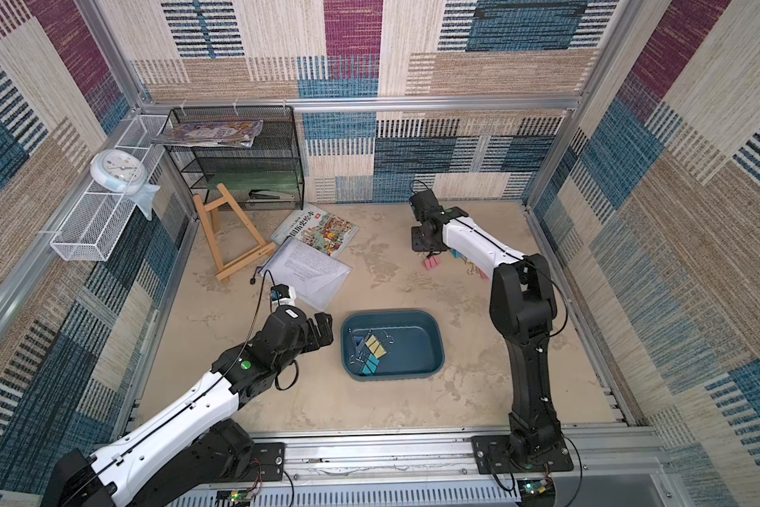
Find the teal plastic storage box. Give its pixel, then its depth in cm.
(421, 356), 89.3 cm
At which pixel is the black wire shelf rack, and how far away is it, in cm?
(264, 175), 111.2 cm
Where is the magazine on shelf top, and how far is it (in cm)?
(234, 134), 88.3 cm
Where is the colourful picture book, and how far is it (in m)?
(329, 233), 1.139 m
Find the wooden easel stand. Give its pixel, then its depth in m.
(265, 248), 1.050 m
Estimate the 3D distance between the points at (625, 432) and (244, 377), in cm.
87.3
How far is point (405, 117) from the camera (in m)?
1.020
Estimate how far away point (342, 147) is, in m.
1.094
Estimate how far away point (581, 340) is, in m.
0.933
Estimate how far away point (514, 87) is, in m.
0.946
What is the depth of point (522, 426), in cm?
66.0
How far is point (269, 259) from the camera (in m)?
1.072
